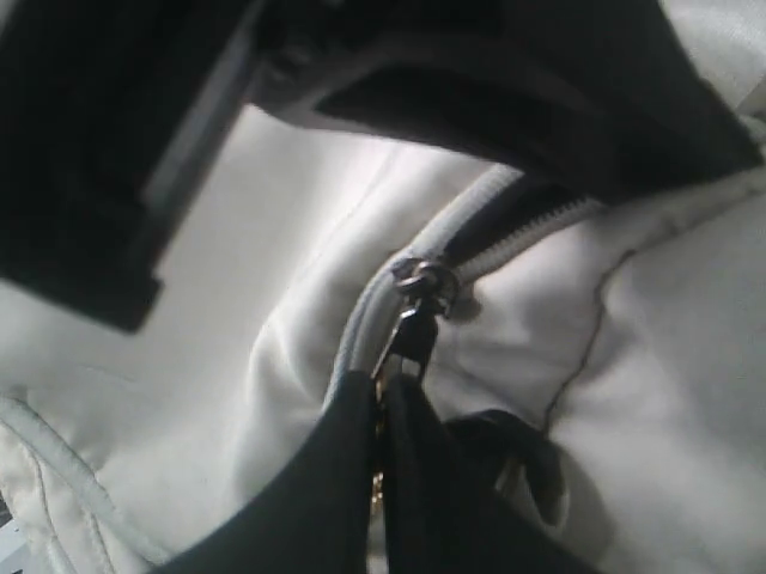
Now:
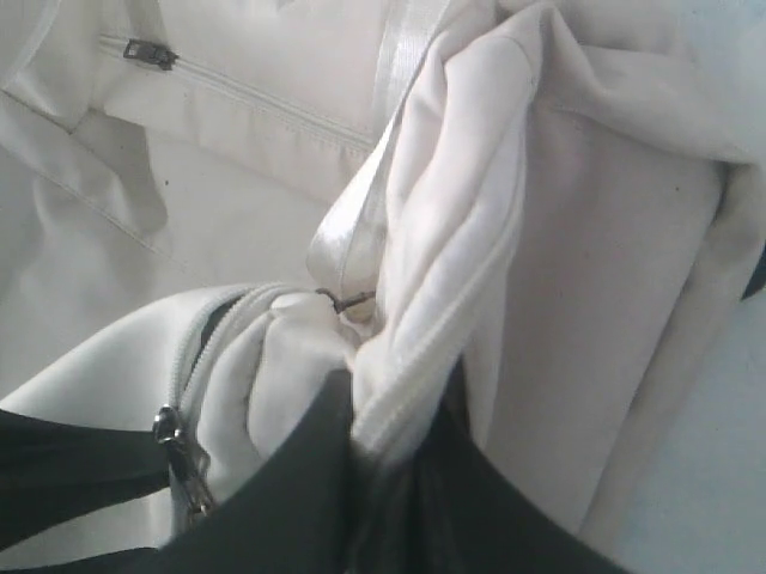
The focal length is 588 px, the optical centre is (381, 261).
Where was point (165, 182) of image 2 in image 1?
out of view
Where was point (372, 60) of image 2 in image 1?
out of view
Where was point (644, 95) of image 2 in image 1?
out of view
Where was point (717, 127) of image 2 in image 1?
out of view
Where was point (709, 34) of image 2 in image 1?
out of view
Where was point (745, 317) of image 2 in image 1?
out of view
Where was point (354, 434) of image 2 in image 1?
moved
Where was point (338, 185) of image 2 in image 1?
out of view
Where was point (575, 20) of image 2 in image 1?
out of view
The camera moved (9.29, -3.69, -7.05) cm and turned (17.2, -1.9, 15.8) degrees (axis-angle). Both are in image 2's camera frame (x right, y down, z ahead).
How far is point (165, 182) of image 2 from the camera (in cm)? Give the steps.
Same point in image 1: out of view, so can't triangulate
Estimated depth ~ 33.5 cm
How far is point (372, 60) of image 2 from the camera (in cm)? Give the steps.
Same point in image 1: out of view, so can't triangulate
Estimated depth ~ 24.0 cm
